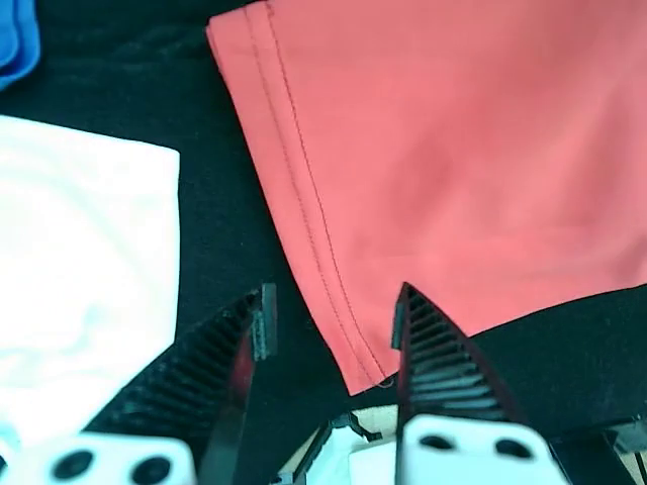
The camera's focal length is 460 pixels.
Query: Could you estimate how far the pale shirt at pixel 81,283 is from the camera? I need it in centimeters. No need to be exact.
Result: 20 centimetres
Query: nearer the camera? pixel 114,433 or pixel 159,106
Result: Pixel 114,433
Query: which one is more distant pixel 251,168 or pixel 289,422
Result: Pixel 289,422
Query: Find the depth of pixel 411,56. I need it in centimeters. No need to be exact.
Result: 19 centimetres
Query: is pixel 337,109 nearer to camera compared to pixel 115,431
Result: No
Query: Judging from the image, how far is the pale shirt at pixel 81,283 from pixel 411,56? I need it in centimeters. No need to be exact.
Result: 17 centimetres
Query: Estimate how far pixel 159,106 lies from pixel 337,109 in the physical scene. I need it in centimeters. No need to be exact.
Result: 7 centimetres
